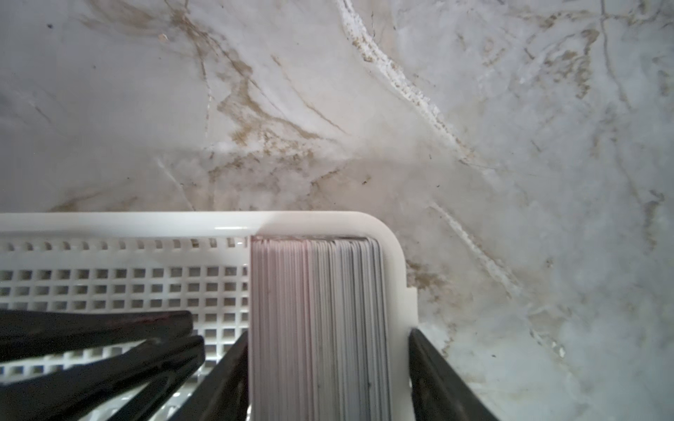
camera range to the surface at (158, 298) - 124 millimetres
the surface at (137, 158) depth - 133 millimetres
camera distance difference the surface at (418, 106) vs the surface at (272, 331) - 66 millimetres
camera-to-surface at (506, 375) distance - 131 millimetres
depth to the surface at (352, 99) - 140 millimetres
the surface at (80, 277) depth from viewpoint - 124 millimetres
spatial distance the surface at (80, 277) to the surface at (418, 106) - 206 millimetres
